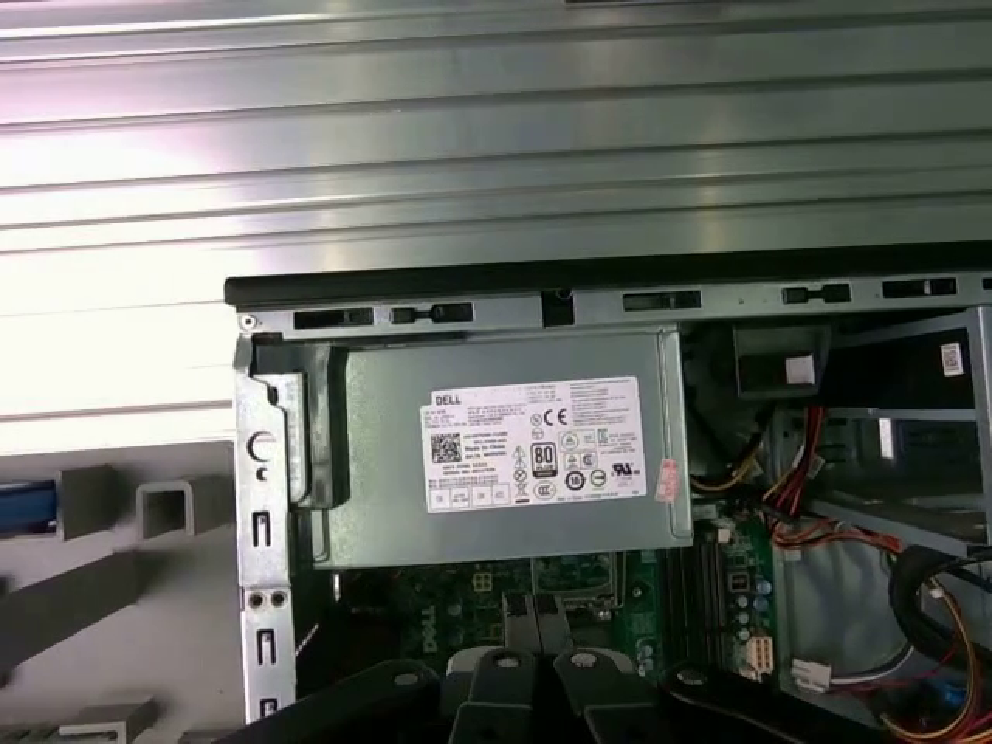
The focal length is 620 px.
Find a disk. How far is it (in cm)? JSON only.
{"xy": [24, 506], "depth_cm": 30.4}
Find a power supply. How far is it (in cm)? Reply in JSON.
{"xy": [512, 450], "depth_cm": 21.6}
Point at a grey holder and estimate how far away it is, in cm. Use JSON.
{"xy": [79, 589], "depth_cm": 30.6}
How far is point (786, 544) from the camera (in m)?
0.343
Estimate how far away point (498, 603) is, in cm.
34.9
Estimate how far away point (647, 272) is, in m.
0.209
